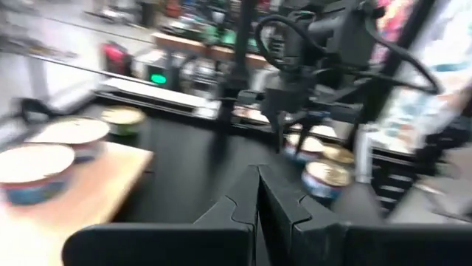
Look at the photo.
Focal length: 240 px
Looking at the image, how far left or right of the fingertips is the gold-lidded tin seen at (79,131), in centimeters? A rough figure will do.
Maybe 27 centimeters left.

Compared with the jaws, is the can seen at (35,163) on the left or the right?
Looks like left.

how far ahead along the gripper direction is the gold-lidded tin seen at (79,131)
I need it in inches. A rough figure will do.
Something like 10 inches.

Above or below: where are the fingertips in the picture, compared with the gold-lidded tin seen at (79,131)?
The fingertips appear below the gold-lidded tin seen at (79,131) in the picture.

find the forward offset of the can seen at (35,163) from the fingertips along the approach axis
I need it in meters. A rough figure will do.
Roughly 0.19 meters.

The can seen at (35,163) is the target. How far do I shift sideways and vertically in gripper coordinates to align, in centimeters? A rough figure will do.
The gripper should go 28 centimeters left and 9 centimeters down.

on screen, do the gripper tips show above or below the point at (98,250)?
In the photo, the gripper tips are above the point at (98,250).

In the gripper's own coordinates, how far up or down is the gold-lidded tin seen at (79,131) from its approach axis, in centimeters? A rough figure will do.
It's 7 centimeters down in the gripper's frame.

